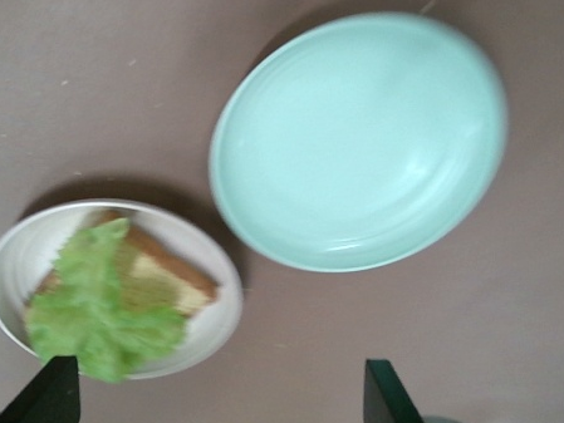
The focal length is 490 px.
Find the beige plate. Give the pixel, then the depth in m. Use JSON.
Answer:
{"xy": [1, 266], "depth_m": 0.361}

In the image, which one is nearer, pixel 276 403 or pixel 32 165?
pixel 32 165

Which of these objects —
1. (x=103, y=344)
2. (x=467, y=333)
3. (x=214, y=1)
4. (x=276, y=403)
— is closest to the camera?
(x=214, y=1)

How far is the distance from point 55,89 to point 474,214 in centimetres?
33.1

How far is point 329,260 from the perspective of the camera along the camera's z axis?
396 mm

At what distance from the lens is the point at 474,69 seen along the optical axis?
12.11 inches

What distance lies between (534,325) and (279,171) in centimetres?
32.6

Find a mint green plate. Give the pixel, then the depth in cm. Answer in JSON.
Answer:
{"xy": [357, 141], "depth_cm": 34.7}

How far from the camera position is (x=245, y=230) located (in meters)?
0.360

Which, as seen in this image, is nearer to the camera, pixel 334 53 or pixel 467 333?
pixel 334 53

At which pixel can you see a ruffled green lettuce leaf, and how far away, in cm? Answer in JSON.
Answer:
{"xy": [99, 313], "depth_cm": 36.2}

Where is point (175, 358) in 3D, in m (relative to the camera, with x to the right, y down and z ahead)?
(-0.097, 0.132, 0.439)

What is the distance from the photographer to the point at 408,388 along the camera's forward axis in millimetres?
544

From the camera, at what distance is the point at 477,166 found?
1.158ft

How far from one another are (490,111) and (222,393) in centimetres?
38.1

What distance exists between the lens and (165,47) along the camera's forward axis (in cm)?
29.9

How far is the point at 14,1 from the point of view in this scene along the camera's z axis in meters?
0.273

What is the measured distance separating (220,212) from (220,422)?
29.2 centimetres

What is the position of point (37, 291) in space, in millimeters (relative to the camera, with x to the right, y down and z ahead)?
(-197, 65, 382)

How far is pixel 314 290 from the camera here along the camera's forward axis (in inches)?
17.32
